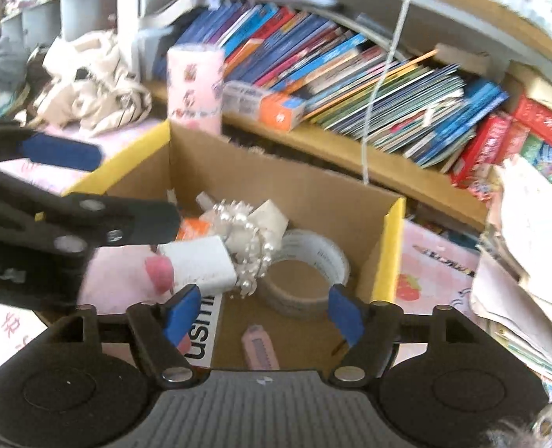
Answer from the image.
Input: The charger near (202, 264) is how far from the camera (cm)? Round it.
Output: 21 cm
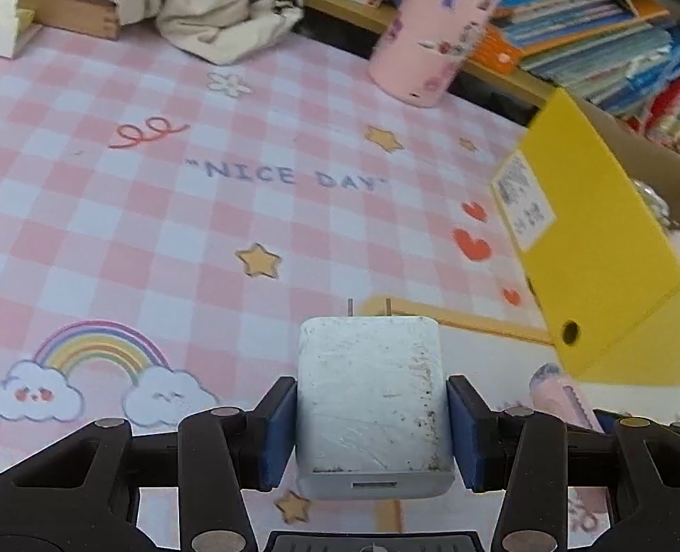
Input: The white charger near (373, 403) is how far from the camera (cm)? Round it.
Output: 13 cm
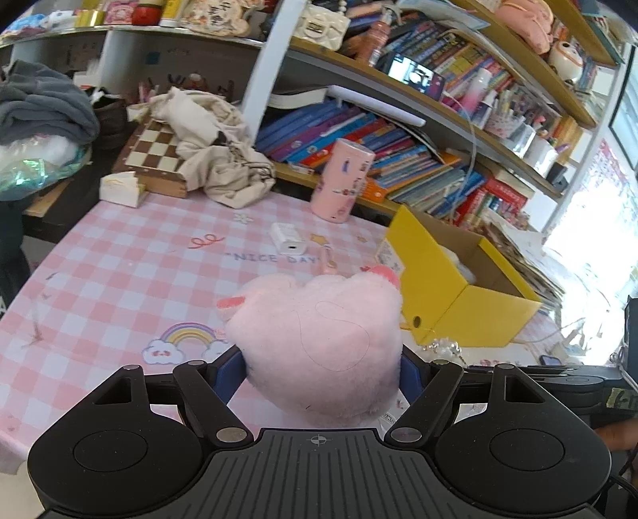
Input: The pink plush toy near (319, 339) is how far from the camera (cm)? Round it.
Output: 12 cm
